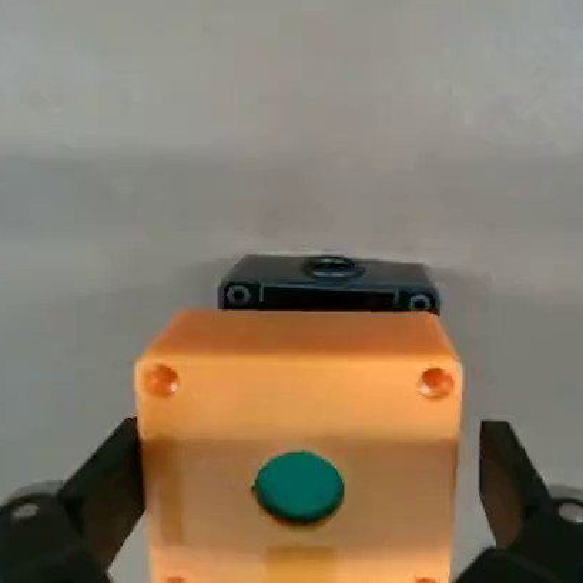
To open up space between the gripper and the orange box at pixel <238, 389>, which way should the gripper move sideways?
A. right B. left
Answer: A
Quick one: down or up in the image to get the gripper lined up with the orange box at pixel <238, 389>?
A. down B. up
Answer: B
In the image, to move the orange box at pixel <238, 389> to the teal-green round button, is the direction down or up?
A. down B. up
Answer: A
